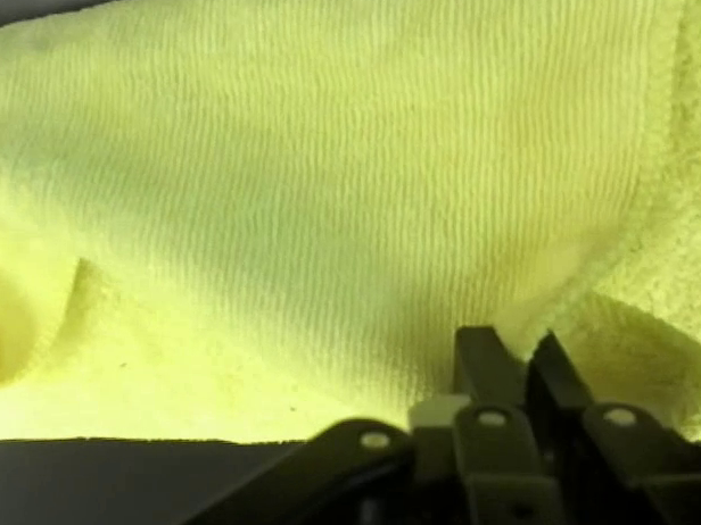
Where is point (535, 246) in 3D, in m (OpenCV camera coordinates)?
(0.043, -0.004, 0.194)

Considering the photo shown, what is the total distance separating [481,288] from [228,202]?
6.5cm

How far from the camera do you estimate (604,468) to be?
0.118 metres

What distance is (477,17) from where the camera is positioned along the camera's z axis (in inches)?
7.60

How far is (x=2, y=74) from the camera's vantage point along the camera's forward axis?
0.229m

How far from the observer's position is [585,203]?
0.191 metres

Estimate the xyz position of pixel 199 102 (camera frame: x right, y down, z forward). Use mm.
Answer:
(-38, -41, 212)

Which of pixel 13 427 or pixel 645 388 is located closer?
pixel 645 388

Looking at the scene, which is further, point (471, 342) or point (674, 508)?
point (471, 342)

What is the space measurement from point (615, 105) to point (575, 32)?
0.061 feet

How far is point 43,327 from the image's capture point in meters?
0.272

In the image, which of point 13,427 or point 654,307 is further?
point 13,427

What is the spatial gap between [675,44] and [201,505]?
233 millimetres

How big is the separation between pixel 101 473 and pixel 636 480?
0.861ft

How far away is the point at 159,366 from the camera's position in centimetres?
27.2

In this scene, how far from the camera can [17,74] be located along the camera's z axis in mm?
227

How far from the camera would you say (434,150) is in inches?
7.86

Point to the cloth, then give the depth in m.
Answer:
(262, 141), 0.209 m
